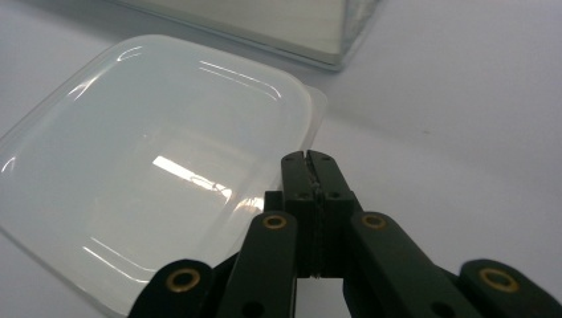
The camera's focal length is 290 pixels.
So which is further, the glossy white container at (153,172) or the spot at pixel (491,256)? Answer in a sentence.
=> That would be the glossy white container at (153,172).
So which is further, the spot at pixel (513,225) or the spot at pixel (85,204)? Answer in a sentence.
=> That would be the spot at pixel (85,204).
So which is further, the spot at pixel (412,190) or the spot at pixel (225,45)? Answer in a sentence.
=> That would be the spot at pixel (225,45).
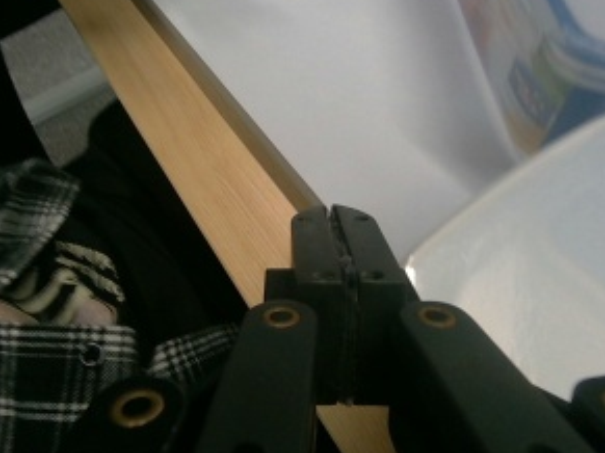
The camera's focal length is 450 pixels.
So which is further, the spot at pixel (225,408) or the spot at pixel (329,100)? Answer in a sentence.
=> That would be the spot at pixel (329,100).
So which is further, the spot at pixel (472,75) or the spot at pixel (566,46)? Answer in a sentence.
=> That would be the spot at pixel (472,75).
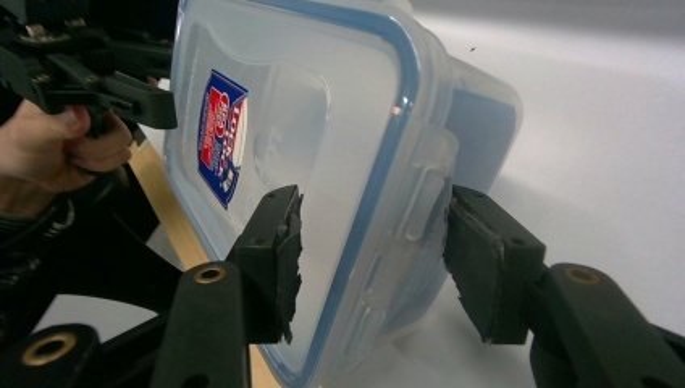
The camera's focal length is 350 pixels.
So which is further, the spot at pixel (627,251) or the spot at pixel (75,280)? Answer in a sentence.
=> That would be the spot at pixel (75,280).
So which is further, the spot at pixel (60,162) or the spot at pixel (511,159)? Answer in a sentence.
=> That would be the spot at pixel (60,162).
